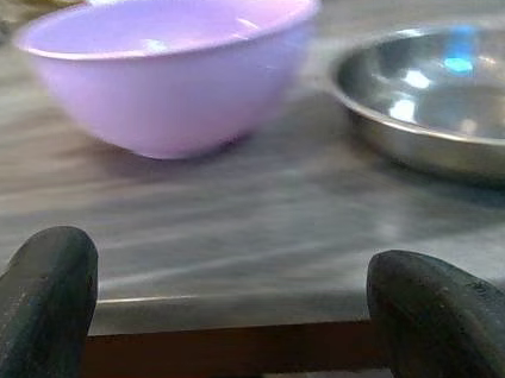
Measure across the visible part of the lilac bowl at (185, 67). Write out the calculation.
Real size: about 11.9 cm
Opposite edges: (57, 100), (311, 36)
Size in pixels = sqrt((311 - 57)^2 + (100 - 36)^2) = 262 px
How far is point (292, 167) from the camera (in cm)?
23.0
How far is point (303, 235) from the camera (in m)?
0.19
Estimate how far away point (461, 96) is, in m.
0.25
